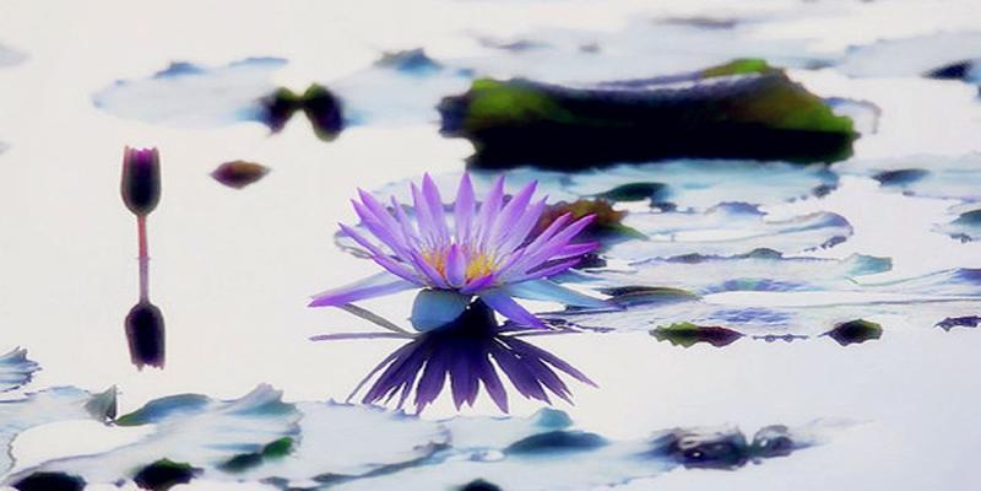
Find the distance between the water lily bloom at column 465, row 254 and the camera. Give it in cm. Approximately 104 centimeters.
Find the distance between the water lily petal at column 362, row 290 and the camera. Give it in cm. Approximately 106 centimeters.
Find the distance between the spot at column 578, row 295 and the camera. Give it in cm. Approximately 104 centimeters.
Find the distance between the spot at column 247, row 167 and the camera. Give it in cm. Approximately 130 centimeters.
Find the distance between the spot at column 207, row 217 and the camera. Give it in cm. Approximately 121 centimeters.
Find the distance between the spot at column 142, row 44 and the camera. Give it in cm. Approximately 155 centimeters.
